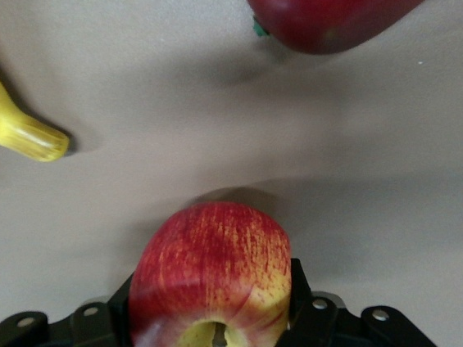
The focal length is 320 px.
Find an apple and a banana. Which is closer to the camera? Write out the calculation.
Apple: at (213, 268), depth ≈ 10.8 cm
Banana: at (3, 125), depth ≈ 14.0 cm
Depths: 10.8 < 14.0
Closer: apple
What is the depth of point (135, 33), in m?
0.136
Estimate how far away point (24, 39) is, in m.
0.142
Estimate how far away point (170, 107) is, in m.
0.148
